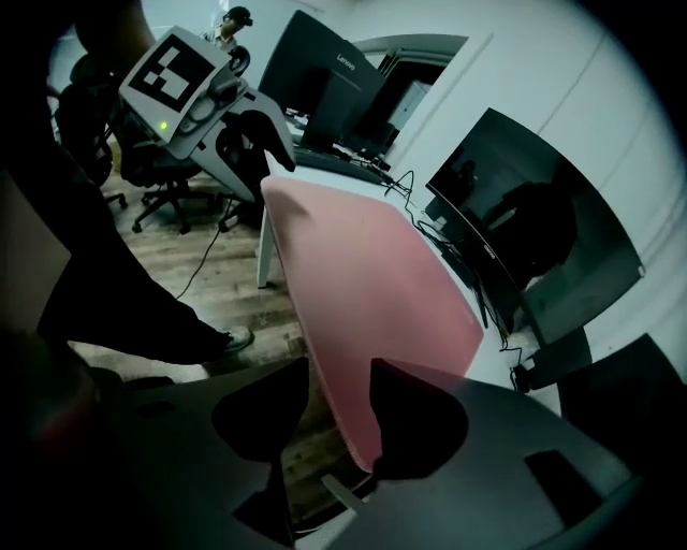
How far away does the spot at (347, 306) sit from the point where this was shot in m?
0.177
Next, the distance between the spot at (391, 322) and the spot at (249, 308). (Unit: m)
0.907
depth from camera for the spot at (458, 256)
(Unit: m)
0.444
